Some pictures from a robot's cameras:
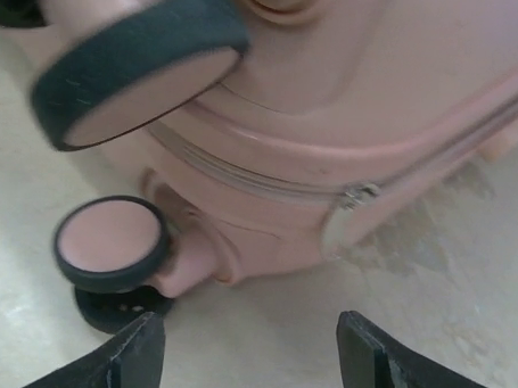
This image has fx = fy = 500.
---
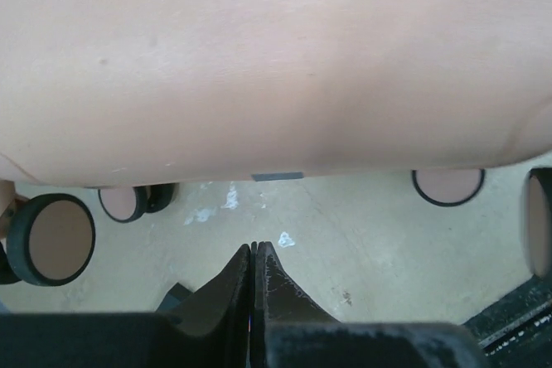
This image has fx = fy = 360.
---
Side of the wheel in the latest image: left.
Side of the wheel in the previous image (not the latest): left.
